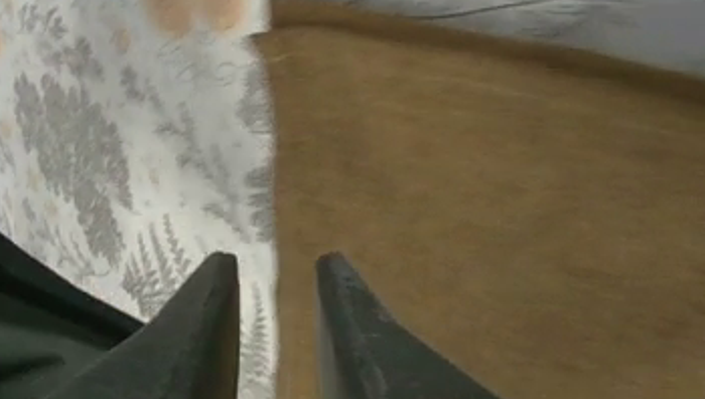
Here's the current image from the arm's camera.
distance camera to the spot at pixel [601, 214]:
211 millimeters
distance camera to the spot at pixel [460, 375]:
91 millimeters
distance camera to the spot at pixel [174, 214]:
402 millimeters
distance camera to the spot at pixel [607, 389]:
219 millimeters
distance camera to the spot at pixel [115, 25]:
391 millimeters
